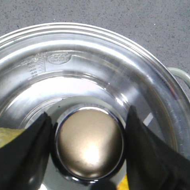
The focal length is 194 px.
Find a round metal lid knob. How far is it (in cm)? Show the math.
Pixel: (89, 143)
Edges: (89, 109), (89, 179)
Size in pixels = 179 - 109 = 70 px
True size ≈ 3.6 cm
Distance = focal length · true size / size in pixels = 194 · 3.6 / 70 = 10.0 cm
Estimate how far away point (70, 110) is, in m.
0.11
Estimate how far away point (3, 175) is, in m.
0.06
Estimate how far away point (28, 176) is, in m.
0.08
